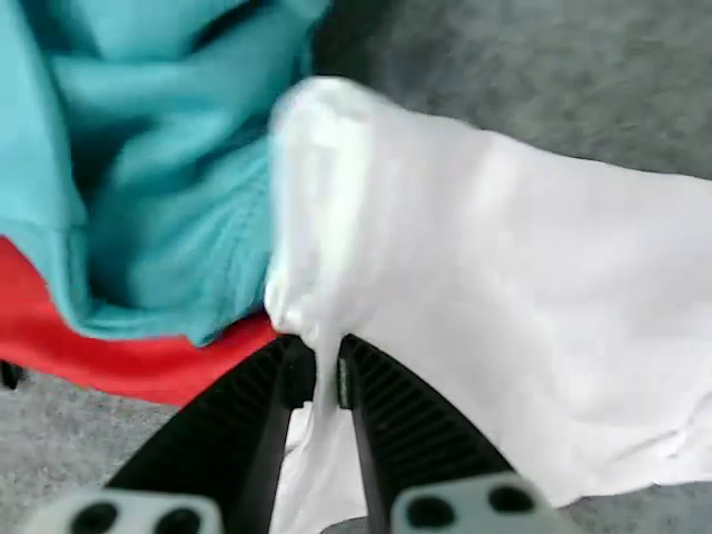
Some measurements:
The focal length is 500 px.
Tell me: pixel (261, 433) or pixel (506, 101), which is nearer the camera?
Pixel (261, 433) is closer to the camera.
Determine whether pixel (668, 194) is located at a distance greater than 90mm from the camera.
Yep
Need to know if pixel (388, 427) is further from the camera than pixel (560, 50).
Nope
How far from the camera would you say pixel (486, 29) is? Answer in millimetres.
About 152mm.
